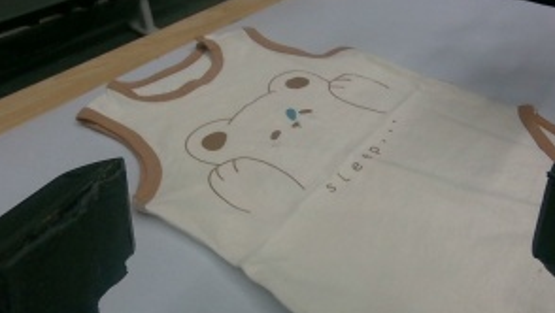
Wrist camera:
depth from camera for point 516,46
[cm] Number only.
44.5
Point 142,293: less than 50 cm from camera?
yes
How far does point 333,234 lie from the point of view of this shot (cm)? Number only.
26.6
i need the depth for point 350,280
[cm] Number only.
24.0
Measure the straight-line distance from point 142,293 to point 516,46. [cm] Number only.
44.9
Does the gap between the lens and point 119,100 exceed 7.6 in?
yes
